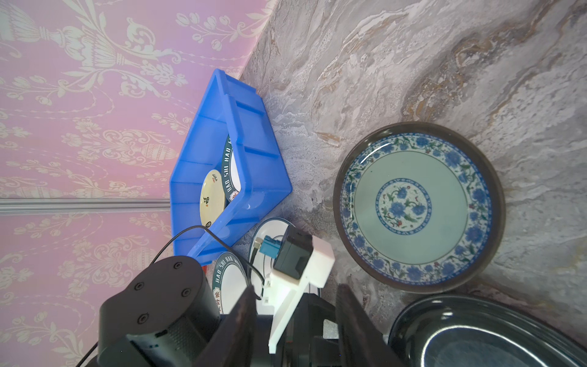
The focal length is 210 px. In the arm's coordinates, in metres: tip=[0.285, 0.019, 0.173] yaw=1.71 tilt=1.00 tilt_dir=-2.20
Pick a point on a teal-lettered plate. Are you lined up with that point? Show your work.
Teal-lettered plate: at (420, 205)
Going straight down, the gripper lands at: (415, 252)
Offset right in the image ≈ 0.009 m
Offset up in the image ≈ 0.042 m
Image right, in the arm's axes = (cos(yaw), sin(yaw)) = (cos(1.71), sin(1.71)) = (-0.139, 0.990)
Image up, in the arm's axes = (-sin(yaw), cos(yaw)) = (-0.990, -0.139)
Move = offset right × image right + offset up × image up = 0.009 × (-0.139, 0.990) + 0.042 × (-0.990, -0.139) = (-0.043, 0.003) m
Target = tip + move = (0.285, 0.019) + (-0.043, 0.003) = (0.242, 0.022) m
Distance to move = √((-0.043)² + 0.003²) = 0.043 m
Lined up (within 0.02 m)? 0.043 ≥ 0.02, so no
